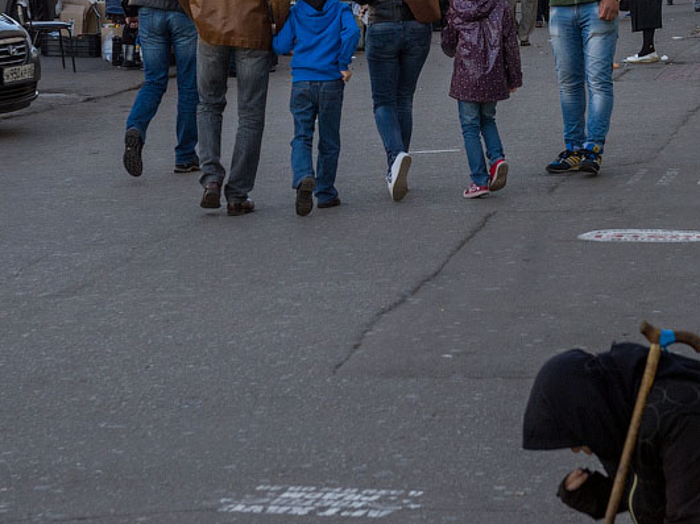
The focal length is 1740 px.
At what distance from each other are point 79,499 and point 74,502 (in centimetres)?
3

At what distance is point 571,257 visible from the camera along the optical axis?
26.7ft

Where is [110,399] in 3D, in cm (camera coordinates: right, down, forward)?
(-82, 47, 599)

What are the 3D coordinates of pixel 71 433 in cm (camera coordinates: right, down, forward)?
(-89, 55, 559)

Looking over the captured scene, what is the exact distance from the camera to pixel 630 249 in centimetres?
829

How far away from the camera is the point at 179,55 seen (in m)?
11.0

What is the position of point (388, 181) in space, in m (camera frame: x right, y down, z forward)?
(0.23, -0.48, 10.28)

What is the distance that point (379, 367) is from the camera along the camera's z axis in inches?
247

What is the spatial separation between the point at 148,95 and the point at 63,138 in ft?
8.93

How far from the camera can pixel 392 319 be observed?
23.1 ft

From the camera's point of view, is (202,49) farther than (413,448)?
Yes

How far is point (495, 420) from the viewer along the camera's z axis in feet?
18.2

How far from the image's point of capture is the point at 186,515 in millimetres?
4762

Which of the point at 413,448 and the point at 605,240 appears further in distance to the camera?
the point at 605,240

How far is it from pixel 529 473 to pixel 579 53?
19.4 feet

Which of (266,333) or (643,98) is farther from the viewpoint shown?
(643,98)

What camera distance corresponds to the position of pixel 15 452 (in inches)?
213

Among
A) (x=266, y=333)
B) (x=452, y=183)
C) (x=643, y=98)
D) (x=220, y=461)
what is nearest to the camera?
(x=220, y=461)

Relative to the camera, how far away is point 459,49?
994cm

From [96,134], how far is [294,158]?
454 cm

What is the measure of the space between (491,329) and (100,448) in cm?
192

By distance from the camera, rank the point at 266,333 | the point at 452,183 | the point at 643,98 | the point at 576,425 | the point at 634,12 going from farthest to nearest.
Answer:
the point at 634,12
the point at 643,98
the point at 452,183
the point at 266,333
the point at 576,425

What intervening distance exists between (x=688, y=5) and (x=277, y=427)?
2416cm
